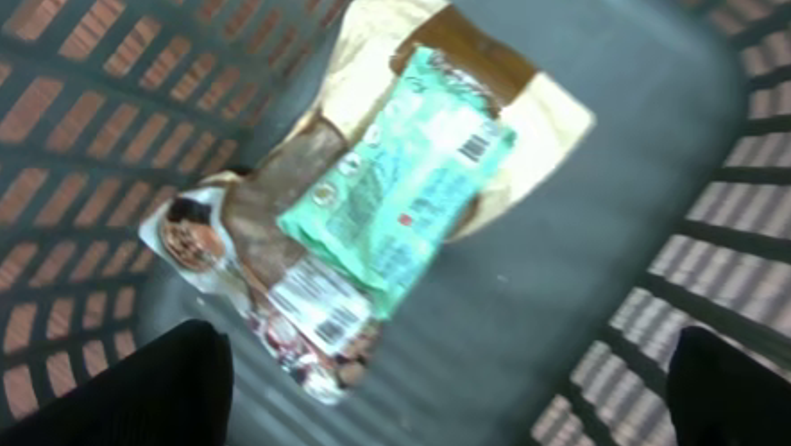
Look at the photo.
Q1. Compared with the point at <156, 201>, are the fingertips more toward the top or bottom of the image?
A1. bottom

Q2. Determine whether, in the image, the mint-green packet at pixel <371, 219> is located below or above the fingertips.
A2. above

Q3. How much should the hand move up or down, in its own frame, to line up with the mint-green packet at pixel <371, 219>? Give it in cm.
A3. 9.1 down

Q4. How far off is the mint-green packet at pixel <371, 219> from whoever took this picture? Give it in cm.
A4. 29.6

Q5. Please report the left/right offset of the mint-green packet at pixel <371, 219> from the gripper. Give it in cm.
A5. 3.6 left

